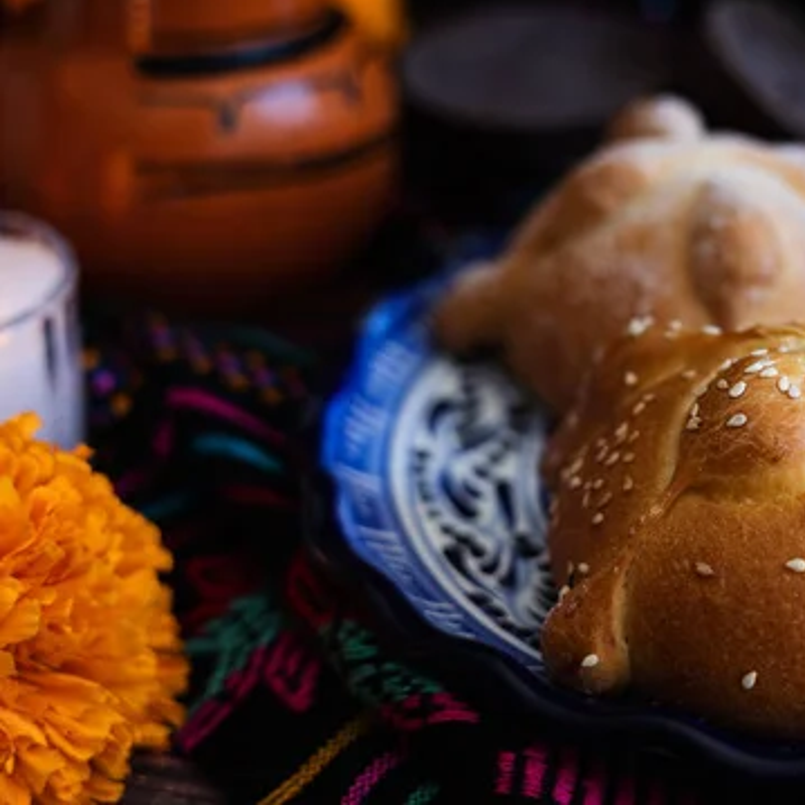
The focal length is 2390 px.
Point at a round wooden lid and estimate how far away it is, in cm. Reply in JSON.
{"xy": [534, 66], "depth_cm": 76.5}
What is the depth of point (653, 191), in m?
0.614
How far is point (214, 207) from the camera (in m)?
0.652
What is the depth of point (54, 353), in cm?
56.9
